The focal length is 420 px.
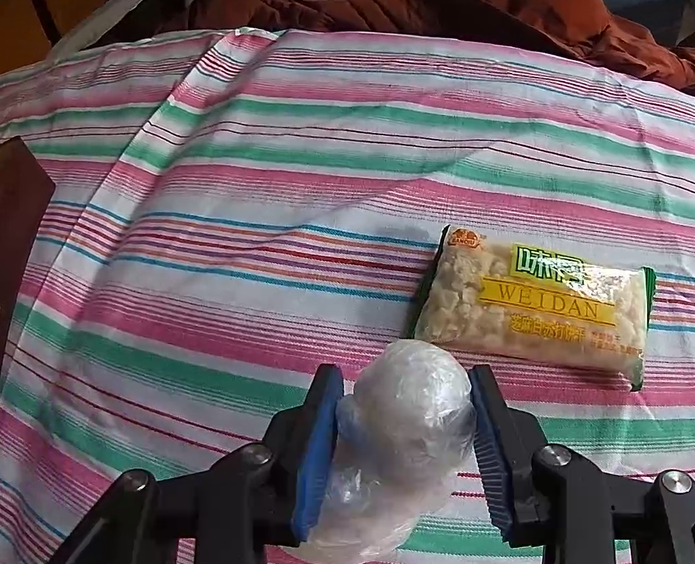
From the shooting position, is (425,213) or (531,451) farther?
(425,213)

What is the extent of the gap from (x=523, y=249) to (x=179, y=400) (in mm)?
160

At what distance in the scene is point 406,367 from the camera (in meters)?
0.105

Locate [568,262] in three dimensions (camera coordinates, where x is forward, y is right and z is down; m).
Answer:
(0.157, 0.093, -0.008)

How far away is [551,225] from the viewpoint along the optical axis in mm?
193

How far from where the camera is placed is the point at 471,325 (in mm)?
154

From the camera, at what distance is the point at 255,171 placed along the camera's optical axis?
0.753 feet

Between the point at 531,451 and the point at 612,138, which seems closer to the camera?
the point at 531,451

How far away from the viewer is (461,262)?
0.166 m

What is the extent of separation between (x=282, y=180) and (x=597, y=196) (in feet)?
0.581

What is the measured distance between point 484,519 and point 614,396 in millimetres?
76

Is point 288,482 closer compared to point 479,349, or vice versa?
point 288,482

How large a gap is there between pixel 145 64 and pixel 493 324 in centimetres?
39.4

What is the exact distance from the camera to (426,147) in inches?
8.93

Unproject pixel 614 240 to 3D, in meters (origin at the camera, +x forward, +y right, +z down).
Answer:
(0.184, 0.138, -0.021)

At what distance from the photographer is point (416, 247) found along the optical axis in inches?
7.61

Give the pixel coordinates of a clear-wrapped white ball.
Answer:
[405, 429]

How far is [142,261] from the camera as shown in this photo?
8.06 inches
